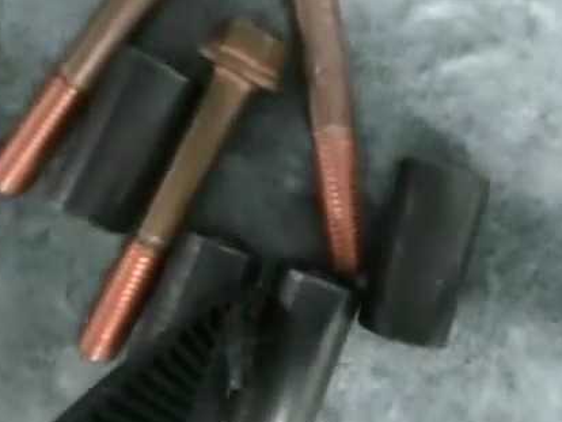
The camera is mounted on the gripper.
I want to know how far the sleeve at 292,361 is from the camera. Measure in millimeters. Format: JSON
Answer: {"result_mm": 116}
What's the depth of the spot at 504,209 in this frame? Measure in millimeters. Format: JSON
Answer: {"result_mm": 123}
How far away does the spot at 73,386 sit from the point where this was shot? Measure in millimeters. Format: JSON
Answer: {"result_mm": 134}
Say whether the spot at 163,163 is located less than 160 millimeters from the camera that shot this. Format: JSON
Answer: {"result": true}
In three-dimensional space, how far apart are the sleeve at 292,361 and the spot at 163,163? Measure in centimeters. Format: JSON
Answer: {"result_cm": 4.6}
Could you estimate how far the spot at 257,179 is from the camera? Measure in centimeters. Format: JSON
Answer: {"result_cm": 12.8}
